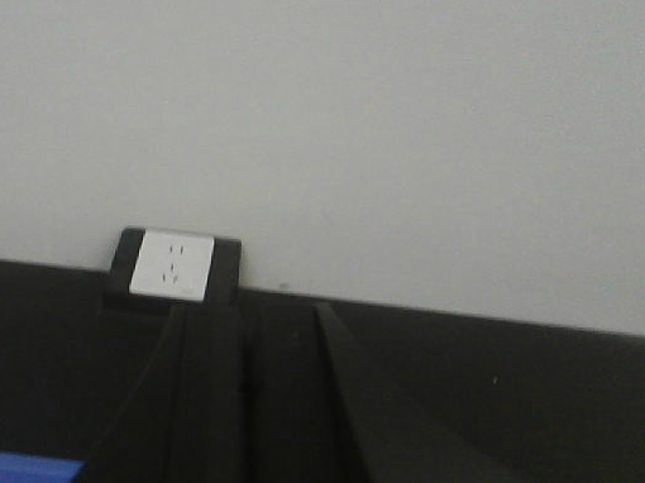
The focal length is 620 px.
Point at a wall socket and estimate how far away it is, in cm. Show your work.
Pixel: (171, 269)
Edge pixels: (137, 261), (208, 269)
Apparent size = √((208 − 137)² + (269 − 261)²) = 71 px
Actual size ≈ 8.5 cm
Distance = focal length × actual size ÷ apparent size = 620 × 8.5 ÷ 71 = 74.2 cm
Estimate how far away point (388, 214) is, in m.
0.747
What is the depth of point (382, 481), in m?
0.067
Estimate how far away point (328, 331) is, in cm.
10.6
